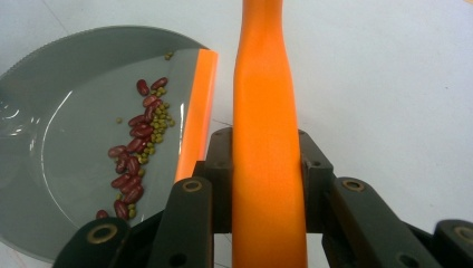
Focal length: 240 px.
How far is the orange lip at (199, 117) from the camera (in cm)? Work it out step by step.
Real size: about 1.7 cm
Edge pixels: (188, 115), (210, 119)
Apparent size = sqrt((210 - 188)^2 + (119 - 115)^2) = 22 px
Distance from the camera = focal length * real size / apparent size = 240 * 1.7 / 22 = 18.5 cm
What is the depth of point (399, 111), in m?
0.185
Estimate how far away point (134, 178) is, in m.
0.176
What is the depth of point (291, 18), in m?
0.233
